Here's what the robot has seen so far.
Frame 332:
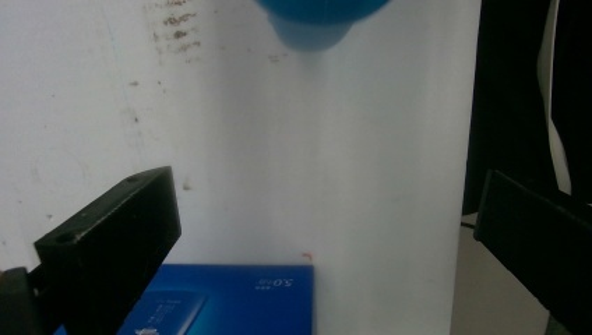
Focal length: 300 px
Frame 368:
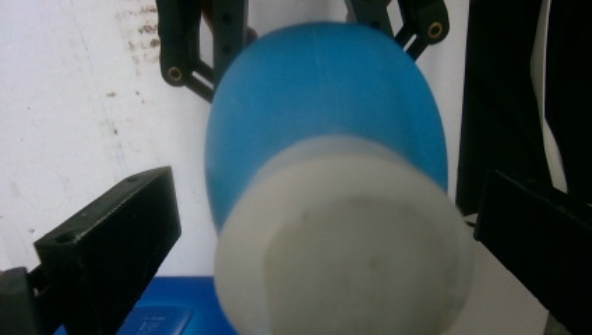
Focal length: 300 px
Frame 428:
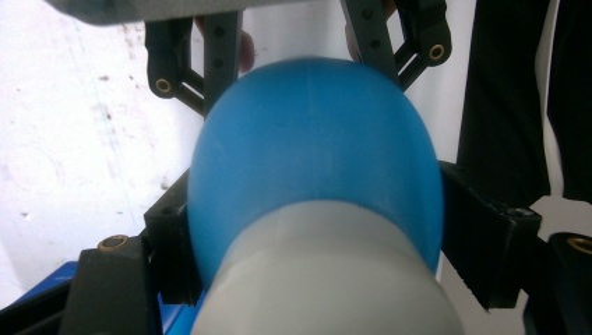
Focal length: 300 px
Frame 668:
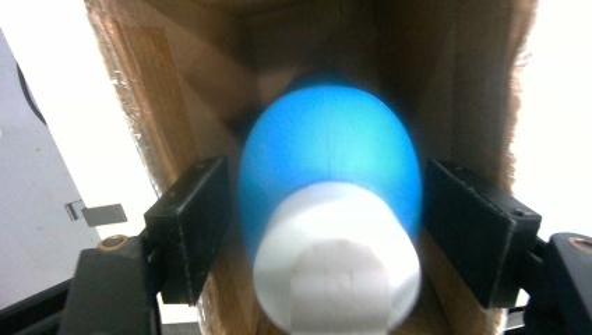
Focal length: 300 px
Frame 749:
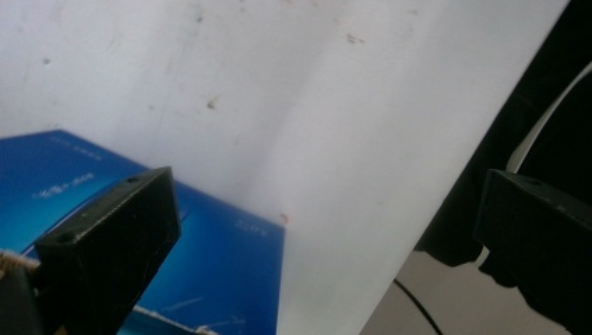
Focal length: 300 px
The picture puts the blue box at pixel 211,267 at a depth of 21.5 cm.
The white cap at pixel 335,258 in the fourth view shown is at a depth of 4.7 cm.
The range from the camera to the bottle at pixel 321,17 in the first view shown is 24.0 cm.
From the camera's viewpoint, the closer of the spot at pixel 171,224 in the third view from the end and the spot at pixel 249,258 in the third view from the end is the spot at pixel 249,258 in the third view from the end.
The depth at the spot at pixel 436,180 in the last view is 31.3 cm.
